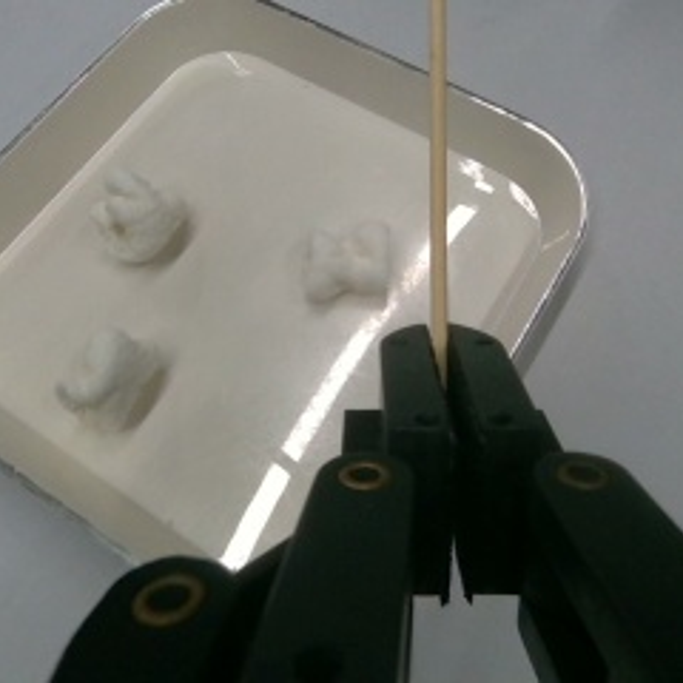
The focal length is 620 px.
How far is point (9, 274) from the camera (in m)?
0.178
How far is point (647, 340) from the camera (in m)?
0.170
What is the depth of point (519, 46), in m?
0.209
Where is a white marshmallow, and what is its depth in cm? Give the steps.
Location: (138, 217)
Opposite edges: (98, 203), (170, 238)
Apparent size = √((170 − 98)² + (238 − 203)²) = 80 px
Real size ≈ 2.1 cm
Distance = focal length × real size ÷ apparent size = 620 × 2.1 ÷ 80 = 16.3 cm
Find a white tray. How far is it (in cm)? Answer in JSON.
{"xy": [234, 103], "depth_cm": 19.9}
